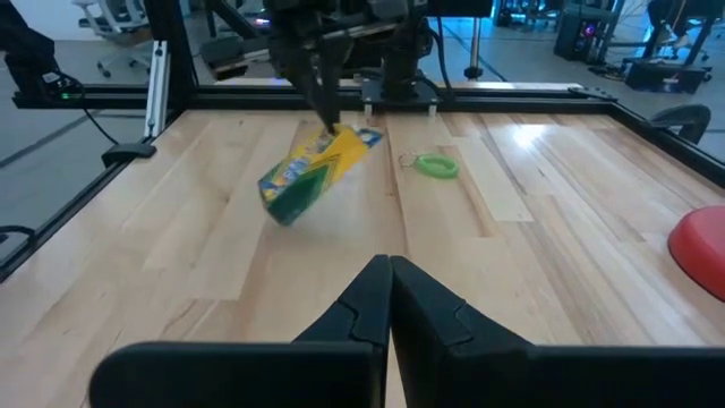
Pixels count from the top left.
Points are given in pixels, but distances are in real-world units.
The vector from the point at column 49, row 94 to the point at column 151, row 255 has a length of 19 inches.
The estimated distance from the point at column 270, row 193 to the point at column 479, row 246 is 8 inches.
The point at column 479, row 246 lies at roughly 13 inches from the camera.
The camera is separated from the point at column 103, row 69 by 138 inches.
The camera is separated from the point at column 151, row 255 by 13 inches.
